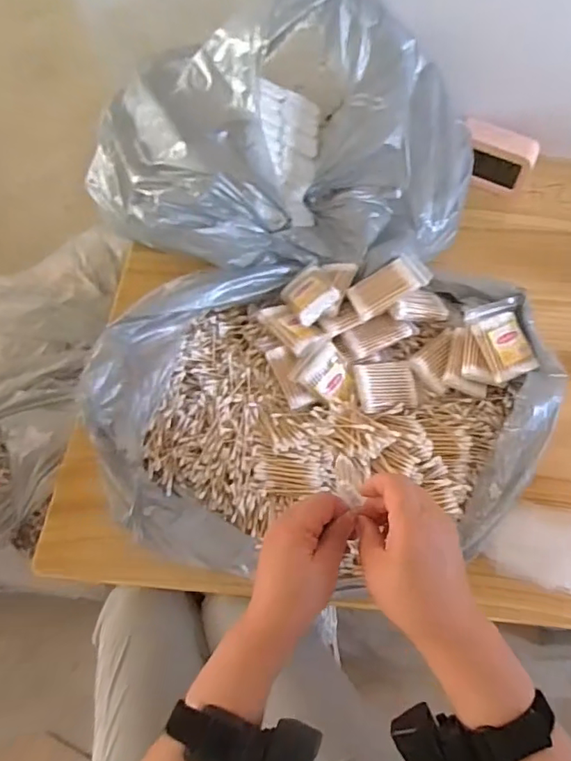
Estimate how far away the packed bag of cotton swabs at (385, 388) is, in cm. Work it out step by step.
Opposite edges: (355, 388), (416, 388)
Physical size ≈ 7.1 cm
Apparent size = 416 − 355 = 61 px
Focal length ≈ 520 px
Depth = focal length × physical size ÷ apparent size = 520 × 7.1 ÷ 61 = 60.5 cm
